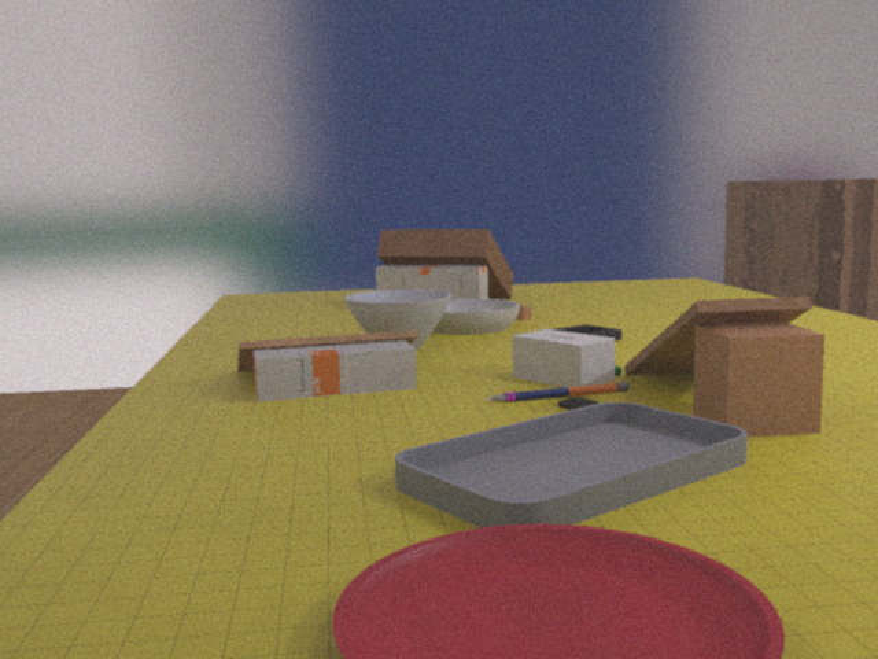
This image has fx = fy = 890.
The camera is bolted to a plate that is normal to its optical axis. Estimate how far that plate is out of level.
Approximately 81 deg
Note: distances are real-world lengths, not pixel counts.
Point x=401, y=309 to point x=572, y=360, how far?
Approximately 0.20 m
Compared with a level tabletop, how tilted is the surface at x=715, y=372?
Approximately 90 deg
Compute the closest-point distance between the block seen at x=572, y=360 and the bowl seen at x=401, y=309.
Approximately 0.12 m
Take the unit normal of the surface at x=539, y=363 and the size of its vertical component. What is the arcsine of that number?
Approximately 0 deg
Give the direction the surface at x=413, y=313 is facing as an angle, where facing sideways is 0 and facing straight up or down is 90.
Approximately 26 deg
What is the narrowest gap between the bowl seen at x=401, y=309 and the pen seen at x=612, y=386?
Approximately 0.19 m
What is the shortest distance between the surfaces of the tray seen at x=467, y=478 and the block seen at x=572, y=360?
Approximately 0.10 m
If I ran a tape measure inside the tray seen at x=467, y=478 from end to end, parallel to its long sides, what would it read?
Approximately 0.18 m
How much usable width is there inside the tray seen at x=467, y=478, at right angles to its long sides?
Approximately 0.10 m
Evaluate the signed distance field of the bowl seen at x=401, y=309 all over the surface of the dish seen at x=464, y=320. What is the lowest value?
Approximately 0.04 m
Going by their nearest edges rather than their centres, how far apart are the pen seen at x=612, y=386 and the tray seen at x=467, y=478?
Approximately 0.08 m
